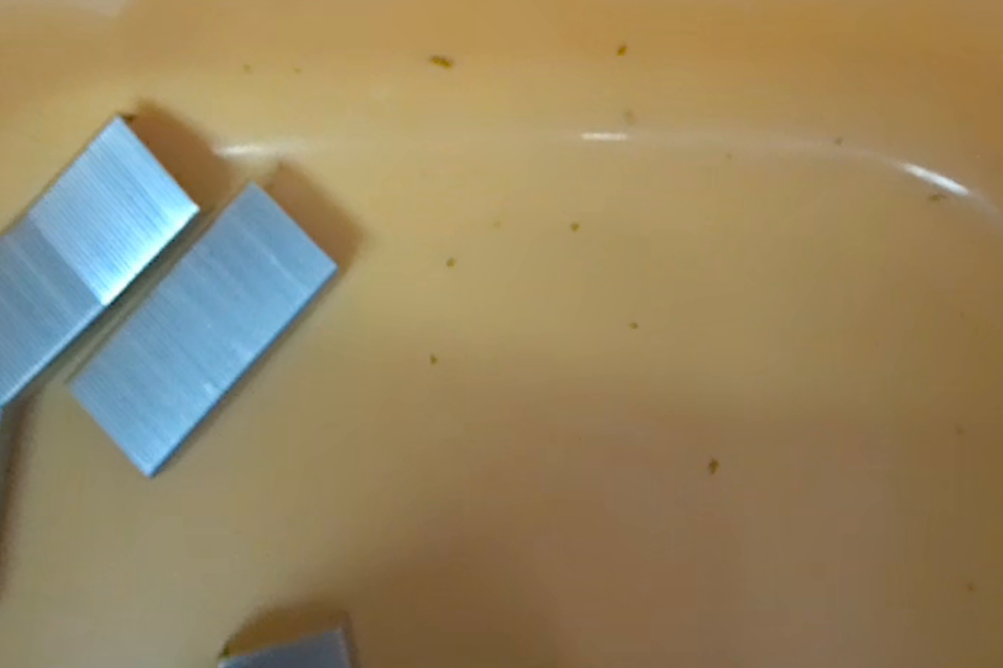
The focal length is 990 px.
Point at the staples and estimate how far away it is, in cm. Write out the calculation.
Location: (199, 328)
Edge pixels: (107, 433), (297, 222)
Span in the image = √((297 - 107)² + (433 - 222)²) = 284 px
Physical span ≈ 2.6 cm
Depth = focal length · physical span / span in the image = 990 · 2.6 / 284 = 9.1 cm
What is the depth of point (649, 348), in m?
0.10
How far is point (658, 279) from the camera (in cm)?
10.2
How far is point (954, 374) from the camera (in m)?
0.10
